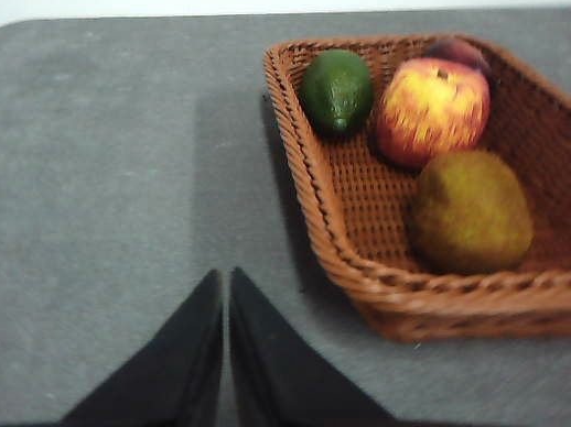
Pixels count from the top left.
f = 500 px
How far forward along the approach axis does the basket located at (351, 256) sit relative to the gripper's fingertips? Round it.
about 3in
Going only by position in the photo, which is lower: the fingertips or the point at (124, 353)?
the point at (124, 353)
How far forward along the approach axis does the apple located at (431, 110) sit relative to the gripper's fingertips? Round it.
about 8in
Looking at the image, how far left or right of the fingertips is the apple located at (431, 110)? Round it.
5in to the right
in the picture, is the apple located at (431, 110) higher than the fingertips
yes
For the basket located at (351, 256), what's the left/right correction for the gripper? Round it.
2in to the right
